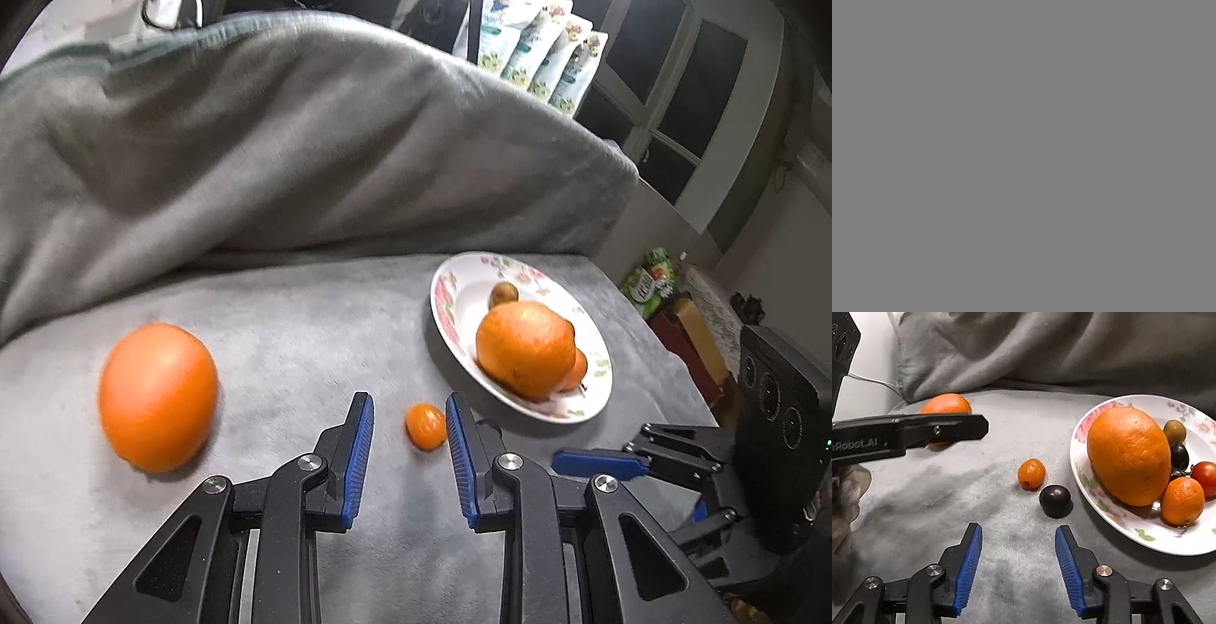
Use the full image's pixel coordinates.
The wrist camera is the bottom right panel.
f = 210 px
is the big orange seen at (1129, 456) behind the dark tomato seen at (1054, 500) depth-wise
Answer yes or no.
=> No
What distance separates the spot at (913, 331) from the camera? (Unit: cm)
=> 31.8 centimetres
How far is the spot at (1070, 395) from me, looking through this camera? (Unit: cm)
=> 28.6 centimetres
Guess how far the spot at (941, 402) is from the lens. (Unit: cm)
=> 24.4 centimetres
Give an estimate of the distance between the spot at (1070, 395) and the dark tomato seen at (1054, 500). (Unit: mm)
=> 185 millimetres
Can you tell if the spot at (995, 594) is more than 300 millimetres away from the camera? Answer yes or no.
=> No
